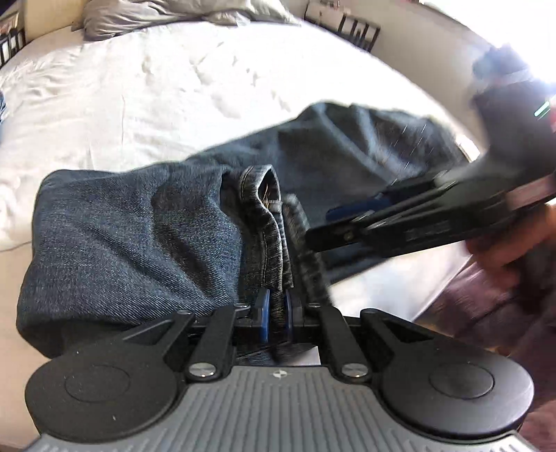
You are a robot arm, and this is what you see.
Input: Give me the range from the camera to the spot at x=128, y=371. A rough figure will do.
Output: Close to 2 in.
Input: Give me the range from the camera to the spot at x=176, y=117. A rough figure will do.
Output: Close to 13 in.
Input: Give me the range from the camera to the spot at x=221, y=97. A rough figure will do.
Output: Close to 16 in.
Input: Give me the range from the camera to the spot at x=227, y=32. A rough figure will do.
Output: Close to 27 in.
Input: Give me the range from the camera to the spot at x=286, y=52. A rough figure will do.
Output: Close to 25 in.
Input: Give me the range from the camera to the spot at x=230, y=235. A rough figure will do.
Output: Close to 7 in.
